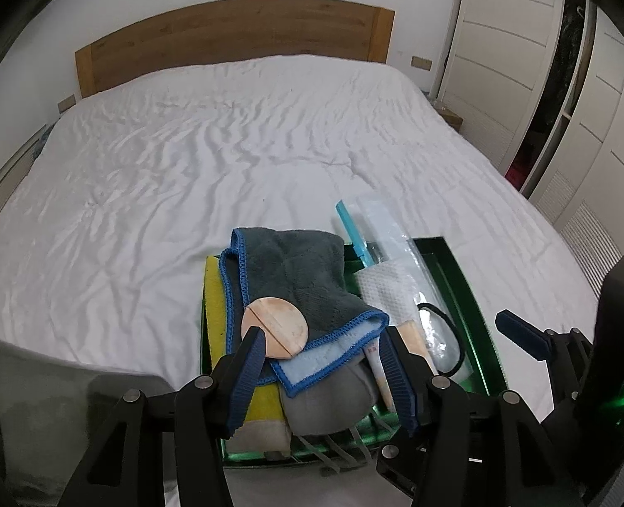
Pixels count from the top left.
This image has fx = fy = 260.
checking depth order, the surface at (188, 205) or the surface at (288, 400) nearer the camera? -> surface at (288, 400)
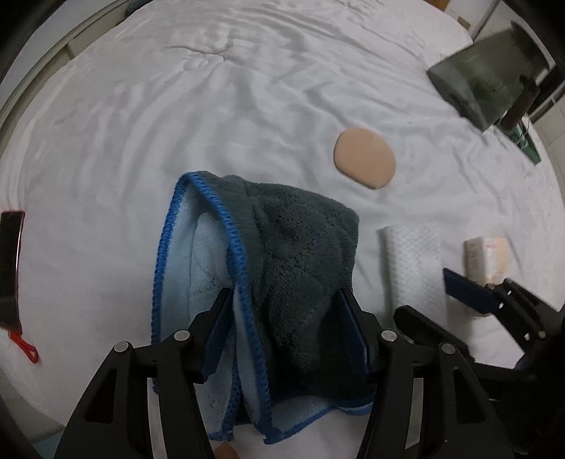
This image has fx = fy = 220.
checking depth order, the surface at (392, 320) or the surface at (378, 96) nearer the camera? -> surface at (392, 320)
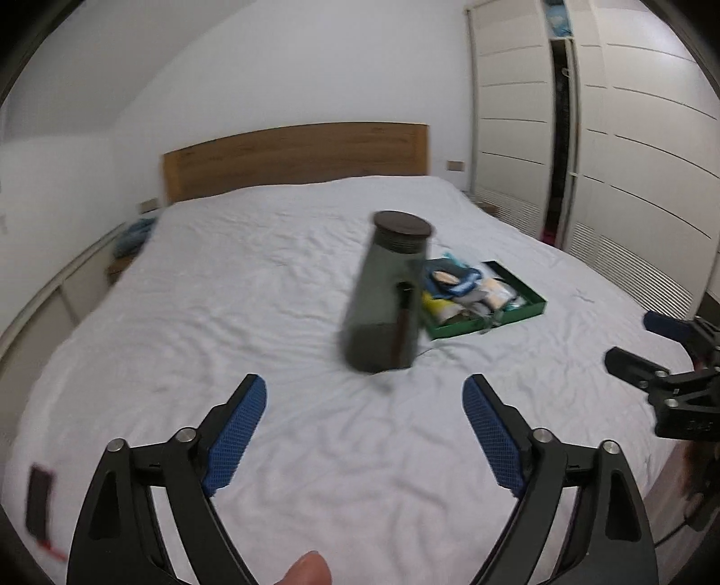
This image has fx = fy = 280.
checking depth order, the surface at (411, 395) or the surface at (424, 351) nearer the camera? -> surface at (411, 395)
